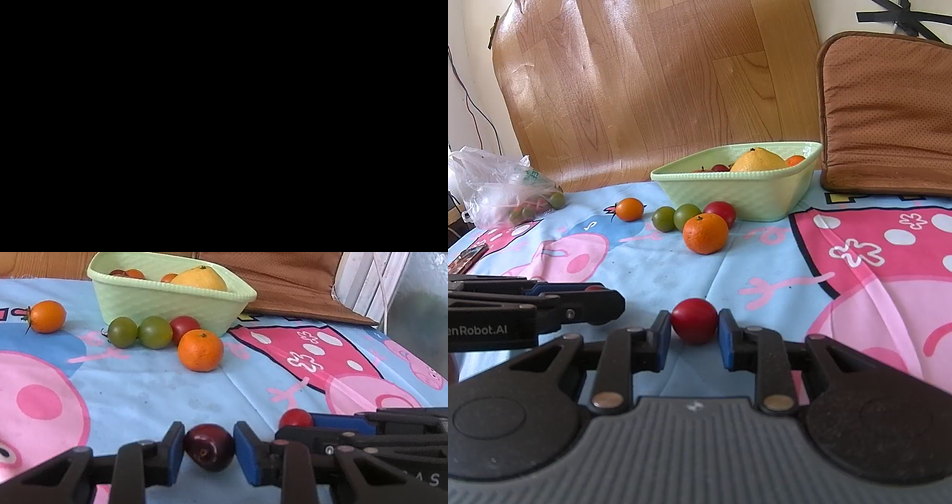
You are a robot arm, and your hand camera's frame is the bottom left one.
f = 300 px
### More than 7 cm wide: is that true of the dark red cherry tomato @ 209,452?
no

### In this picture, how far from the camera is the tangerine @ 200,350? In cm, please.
23.9 cm

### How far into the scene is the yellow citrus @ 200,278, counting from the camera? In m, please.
0.301 m

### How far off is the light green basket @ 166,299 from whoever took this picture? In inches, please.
10.5 in

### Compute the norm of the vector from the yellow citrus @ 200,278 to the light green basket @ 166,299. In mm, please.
53 mm

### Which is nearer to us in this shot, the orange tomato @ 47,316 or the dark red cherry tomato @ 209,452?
the dark red cherry tomato

